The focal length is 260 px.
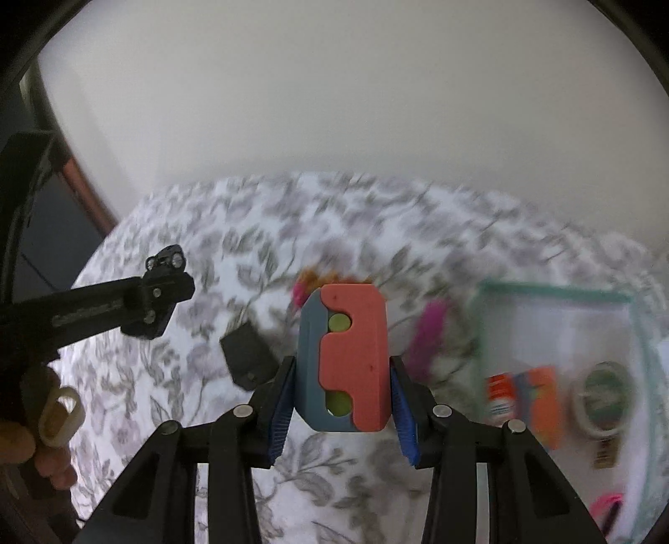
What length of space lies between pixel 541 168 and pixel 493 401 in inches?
13.25

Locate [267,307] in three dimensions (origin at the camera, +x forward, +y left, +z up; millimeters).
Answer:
(262, 75, -13)

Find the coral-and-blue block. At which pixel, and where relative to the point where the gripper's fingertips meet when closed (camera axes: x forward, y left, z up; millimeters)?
(347, 356), offset (-21, -3, 10)

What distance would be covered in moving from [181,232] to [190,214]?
5.8 cm

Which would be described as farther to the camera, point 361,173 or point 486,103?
point 361,173

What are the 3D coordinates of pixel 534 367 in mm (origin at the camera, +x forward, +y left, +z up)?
(172, -172, -63)

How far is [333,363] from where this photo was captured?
10.7cm

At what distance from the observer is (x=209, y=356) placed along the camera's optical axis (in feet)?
0.784

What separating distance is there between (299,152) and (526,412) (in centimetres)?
47.8

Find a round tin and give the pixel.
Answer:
(602, 396)

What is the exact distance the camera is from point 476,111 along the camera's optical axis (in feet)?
0.800

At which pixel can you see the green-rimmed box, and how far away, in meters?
(552, 289), 0.184 meters

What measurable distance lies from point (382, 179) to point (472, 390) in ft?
1.029

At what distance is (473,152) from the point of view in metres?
0.293

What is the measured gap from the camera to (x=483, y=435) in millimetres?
66

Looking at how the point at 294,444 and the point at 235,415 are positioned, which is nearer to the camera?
the point at 235,415

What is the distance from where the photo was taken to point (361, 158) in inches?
14.75

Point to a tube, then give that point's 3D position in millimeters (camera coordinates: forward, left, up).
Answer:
(500,398), at (150, -118, -75)

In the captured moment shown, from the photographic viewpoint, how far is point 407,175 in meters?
0.358

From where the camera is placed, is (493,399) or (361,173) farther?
(361,173)

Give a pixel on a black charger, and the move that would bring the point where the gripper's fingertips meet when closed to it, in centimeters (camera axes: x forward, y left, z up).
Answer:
(247, 356), offset (7.1, 7.7, -1.4)

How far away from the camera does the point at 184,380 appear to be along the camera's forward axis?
0.743 ft
